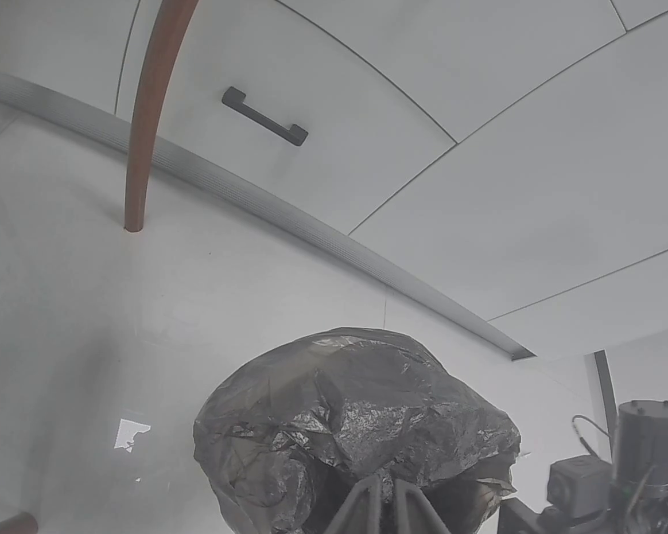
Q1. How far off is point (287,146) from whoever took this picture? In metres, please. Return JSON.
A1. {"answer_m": 0.368}

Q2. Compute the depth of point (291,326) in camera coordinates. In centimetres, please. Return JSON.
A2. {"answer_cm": 47.7}

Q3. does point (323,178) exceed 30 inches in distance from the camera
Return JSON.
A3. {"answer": false}

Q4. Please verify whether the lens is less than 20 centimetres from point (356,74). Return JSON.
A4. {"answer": false}

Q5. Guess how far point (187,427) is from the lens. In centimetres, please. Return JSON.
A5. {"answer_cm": 32.4}

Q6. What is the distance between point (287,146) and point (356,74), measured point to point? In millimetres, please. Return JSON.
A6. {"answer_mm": 121}

